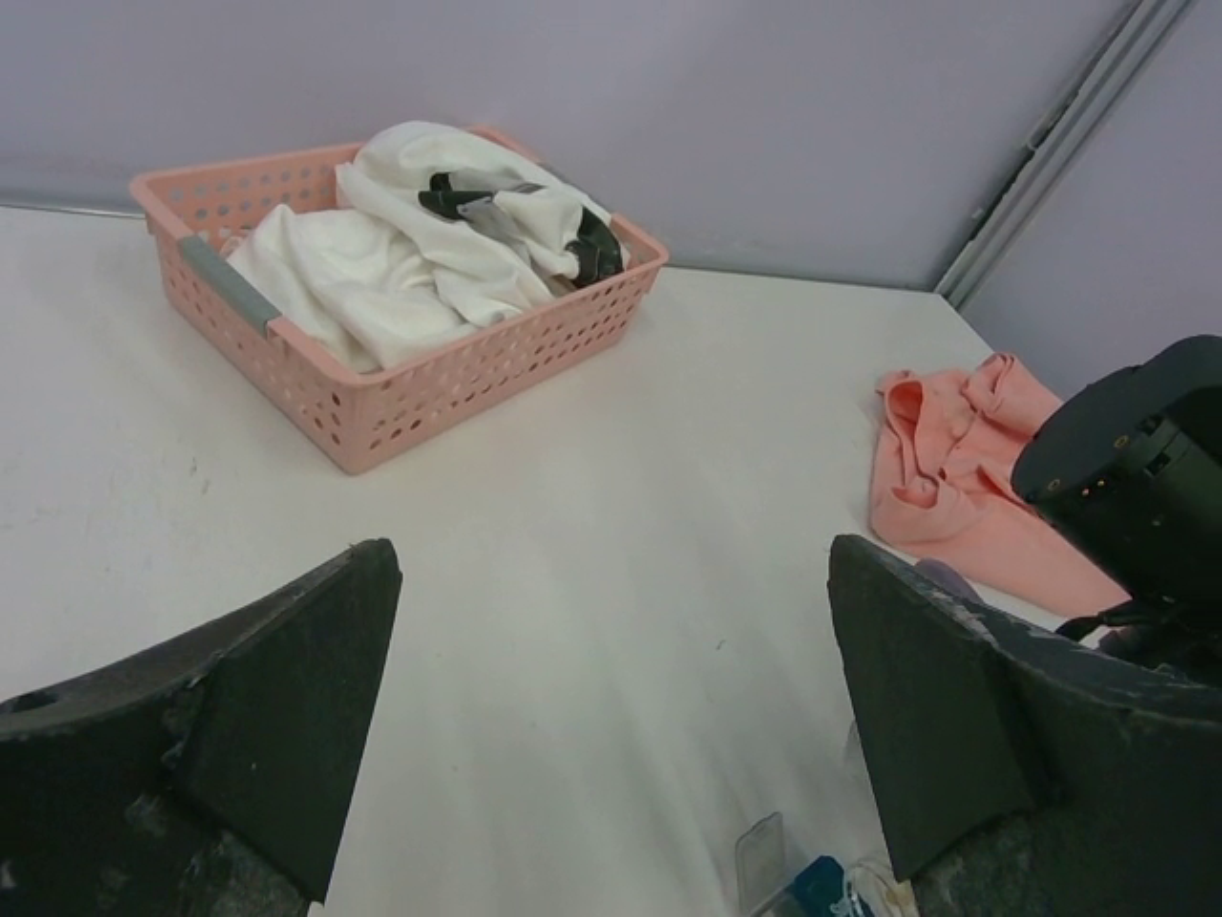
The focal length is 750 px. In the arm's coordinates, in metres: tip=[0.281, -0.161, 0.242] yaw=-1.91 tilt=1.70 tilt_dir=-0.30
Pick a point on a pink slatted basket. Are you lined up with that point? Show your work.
Pink slatted basket: at (363, 419)
Spot straight below the gripper: (441, 906)
Offset right in the picture ≈ -0.085 m
Offset up in the picture ≈ 0.210 m
Picture right, in the arm's axes = (cos(yaw), sin(yaw)) = (cos(-1.91), sin(-1.91)) = (-0.333, -0.943)
Picture up, in the arm's axes = (-sin(yaw), cos(yaw)) = (0.943, -0.333)
Move = offset right × picture right + offset up × picture up = -0.085 × (-0.333, -0.943) + 0.210 × (0.943, -0.333) = (0.226, 0.010) m
Target = tip + move = (0.281, -0.161) + (0.226, 0.010) = (0.507, -0.151) m
Distance to move = √(0.226² + 0.010²) = 0.226 m
Lined up (within 0.02 m)? 0.226 ≥ 0.02, so no
